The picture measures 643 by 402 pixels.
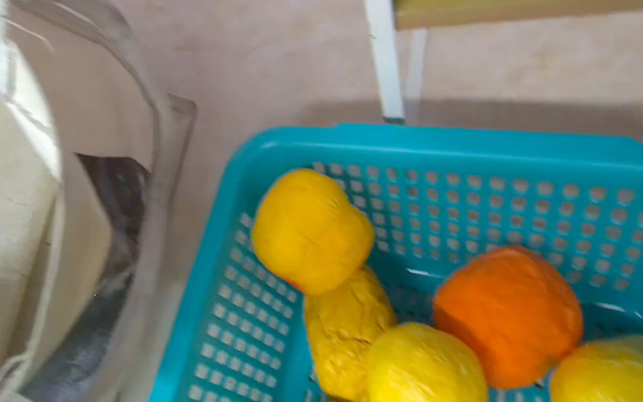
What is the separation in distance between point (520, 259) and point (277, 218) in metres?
0.126

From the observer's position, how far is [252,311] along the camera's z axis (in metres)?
0.314

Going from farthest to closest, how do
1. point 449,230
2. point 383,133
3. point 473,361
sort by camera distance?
point 449,230 → point 383,133 → point 473,361

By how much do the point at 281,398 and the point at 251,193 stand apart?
0.423 feet

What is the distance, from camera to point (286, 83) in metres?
0.460

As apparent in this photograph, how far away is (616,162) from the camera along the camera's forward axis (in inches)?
10.06

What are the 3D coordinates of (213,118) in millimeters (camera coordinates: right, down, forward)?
(-103, -72, 462)

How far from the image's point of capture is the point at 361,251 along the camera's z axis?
29.0 centimetres

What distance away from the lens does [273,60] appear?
18.70 inches

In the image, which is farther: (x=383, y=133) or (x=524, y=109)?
(x=524, y=109)

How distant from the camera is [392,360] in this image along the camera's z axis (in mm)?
262

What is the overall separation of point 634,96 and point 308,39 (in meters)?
0.247

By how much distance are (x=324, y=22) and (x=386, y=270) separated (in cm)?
23.4

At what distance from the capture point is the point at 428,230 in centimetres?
32.8

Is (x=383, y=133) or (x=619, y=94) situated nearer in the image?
(x=383, y=133)

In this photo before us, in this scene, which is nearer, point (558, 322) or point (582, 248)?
point (558, 322)

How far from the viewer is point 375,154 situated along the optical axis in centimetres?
29.0

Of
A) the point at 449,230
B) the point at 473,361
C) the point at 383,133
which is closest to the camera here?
the point at 473,361

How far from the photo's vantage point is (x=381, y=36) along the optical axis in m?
0.257

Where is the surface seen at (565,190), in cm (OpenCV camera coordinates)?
(11.4, -0.6, 27.5)

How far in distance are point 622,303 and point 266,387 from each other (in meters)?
0.208

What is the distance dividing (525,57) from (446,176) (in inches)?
6.84

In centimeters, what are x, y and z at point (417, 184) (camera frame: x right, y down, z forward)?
(5.0, -1.0, 30.0)
